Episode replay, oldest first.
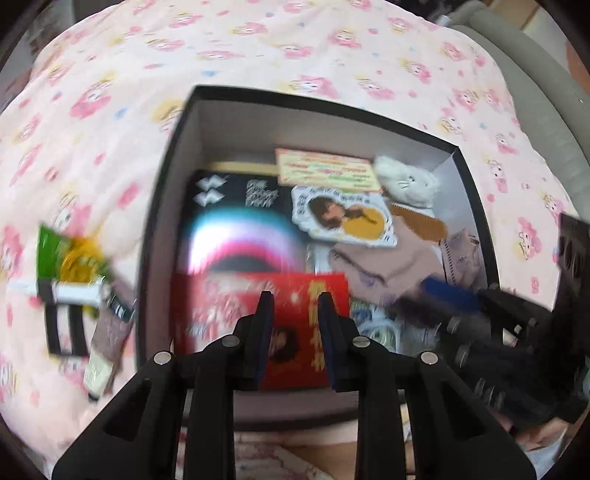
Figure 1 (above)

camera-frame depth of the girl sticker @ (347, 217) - 193 millimeters
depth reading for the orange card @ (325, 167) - 219 millimeters
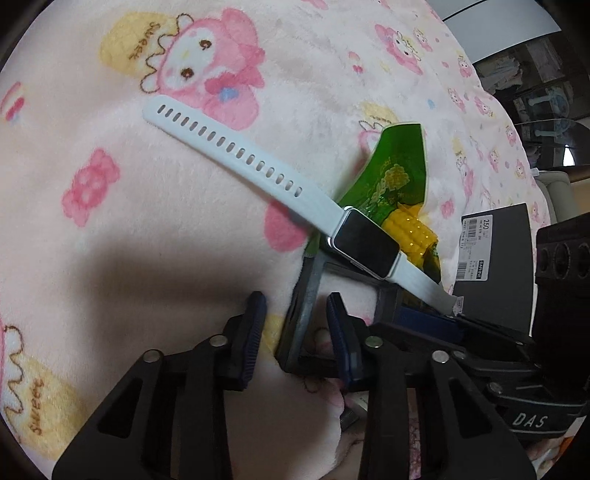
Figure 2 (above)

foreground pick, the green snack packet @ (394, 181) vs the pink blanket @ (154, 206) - the pink blanket
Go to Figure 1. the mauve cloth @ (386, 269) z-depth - 182 millimeters
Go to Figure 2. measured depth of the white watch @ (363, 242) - 110 millimeters
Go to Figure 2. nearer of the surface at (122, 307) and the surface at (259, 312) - the surface at (122, 307)
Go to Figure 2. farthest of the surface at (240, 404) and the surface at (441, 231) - the surface at (441, 231)
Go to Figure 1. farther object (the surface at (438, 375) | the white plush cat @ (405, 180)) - the white plush cat @ (405, 180)
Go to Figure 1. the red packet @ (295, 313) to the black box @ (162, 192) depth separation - 45 millimeters
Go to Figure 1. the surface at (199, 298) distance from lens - 156 millimeters
